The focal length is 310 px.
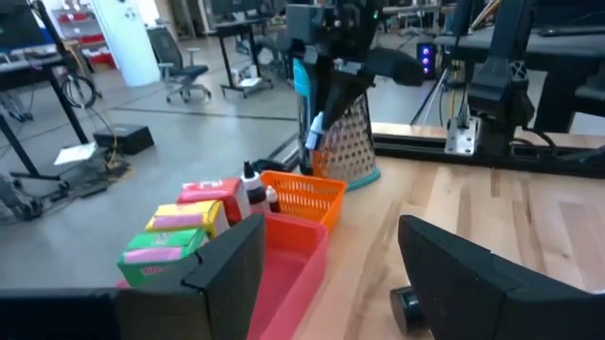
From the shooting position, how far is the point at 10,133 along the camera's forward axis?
2407mm

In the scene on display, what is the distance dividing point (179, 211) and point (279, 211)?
0.205m

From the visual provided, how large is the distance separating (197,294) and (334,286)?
343 millimetres

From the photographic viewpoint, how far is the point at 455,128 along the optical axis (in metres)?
0.658

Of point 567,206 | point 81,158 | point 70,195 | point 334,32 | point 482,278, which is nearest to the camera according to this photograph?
point 482,278

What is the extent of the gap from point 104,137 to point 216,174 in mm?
1382

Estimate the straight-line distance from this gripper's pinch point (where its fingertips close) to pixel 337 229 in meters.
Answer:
0.362

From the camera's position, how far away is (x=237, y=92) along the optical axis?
14.658ft

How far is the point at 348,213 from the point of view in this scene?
493 mm

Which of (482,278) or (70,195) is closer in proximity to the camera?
(482,278)

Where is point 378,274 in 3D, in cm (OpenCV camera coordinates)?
(9.2, 12.7, 38.1)

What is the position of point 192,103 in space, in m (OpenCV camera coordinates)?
(-1.575, -0.968, 4.264)

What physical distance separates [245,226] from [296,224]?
0.990 ft

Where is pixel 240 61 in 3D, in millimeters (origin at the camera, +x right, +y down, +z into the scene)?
(-1065, -1830, 5038)

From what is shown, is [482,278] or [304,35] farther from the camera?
[304,35]

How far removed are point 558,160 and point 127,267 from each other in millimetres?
647

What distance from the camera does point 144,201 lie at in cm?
224.3

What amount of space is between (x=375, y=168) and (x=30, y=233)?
253.3 cm

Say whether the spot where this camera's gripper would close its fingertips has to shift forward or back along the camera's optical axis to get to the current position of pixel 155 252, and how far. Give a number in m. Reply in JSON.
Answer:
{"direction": "forward", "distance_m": 0.166}

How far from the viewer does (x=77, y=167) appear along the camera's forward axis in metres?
2.819

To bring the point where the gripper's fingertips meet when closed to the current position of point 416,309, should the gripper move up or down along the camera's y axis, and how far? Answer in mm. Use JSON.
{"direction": "down", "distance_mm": 111}

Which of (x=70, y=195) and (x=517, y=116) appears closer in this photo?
(x=517, y=116)

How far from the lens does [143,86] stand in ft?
17.414

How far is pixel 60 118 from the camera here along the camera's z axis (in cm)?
416.7

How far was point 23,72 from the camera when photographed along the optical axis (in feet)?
8.618

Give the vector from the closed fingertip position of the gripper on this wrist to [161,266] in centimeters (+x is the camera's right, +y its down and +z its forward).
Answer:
(-14.1, 6.6, 16.6)

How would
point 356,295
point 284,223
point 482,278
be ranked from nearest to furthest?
point 482,278, point 356,295, point 284,223
